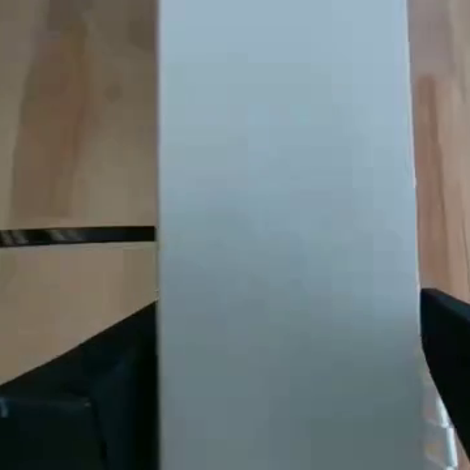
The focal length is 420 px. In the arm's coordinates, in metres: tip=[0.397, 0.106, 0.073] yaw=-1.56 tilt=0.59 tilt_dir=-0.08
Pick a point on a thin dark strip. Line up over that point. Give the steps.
Thin dark strip: at (35, 236)
Going straight down, the gripper lands at: (310, 307)
Gap right in the image: about -0.111 m
Gap up in the image: about 0.034 m
Image right, in the arm's axes = (cos(yaw), sin(yaw)) = (cos(-1.56), sin(-1.56)) = (0.011, -1.000)
Image up, in the arm's axes = (-sin(yaw), cos(yaw)) = (1.000, 0.011)
Move = gap right * image right + gap up * image up = -0.111 * (0.011, -1.000) + 0.034 * (1.000, 0.011) = (0.033, 0.111) m
New position = tip + move = (0.397, 0.106) + (0.033, 0.111) = (0.430, 0.217) m
Length of the move = sqrt(0.033^2 + 0.111^2) = 0.116 m
Lined up before moving (within 0.02 m)? 0.116 >= 0.02, so no
